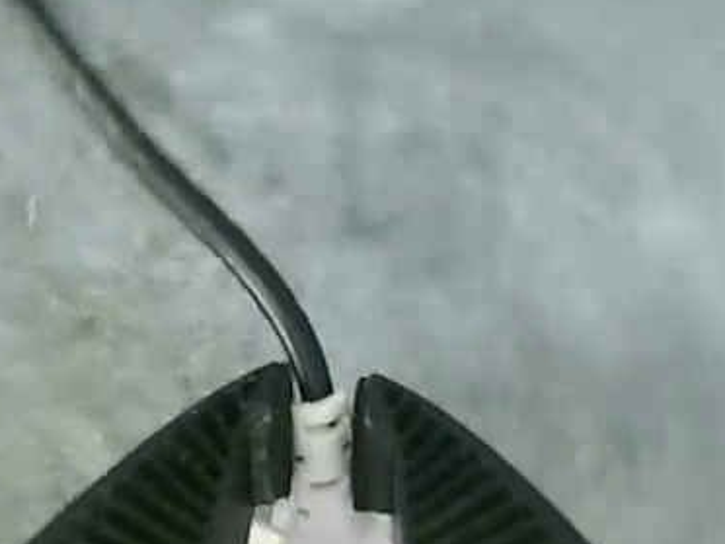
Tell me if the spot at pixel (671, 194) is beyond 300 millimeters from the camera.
no

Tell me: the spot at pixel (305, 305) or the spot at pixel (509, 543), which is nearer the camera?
The spot at pixel (509, 543), it seems.

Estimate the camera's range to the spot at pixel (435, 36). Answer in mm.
Roughly 121 millimeters from the viewpoint.

